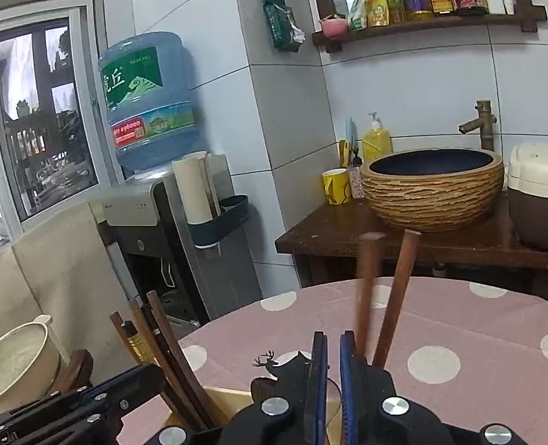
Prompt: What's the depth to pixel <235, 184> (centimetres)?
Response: 100.2 centimetres.

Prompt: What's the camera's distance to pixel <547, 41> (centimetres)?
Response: It's 62.6 centimetres away.

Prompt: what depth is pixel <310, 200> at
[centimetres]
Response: Roughly 105.4 centimetres from the viewpoint.

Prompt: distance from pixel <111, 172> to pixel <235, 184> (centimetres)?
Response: Straight line: 45.7 centimetres.

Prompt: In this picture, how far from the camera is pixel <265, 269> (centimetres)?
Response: Its depth is about 107.1 centimetres.

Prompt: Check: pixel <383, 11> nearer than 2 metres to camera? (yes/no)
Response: yes

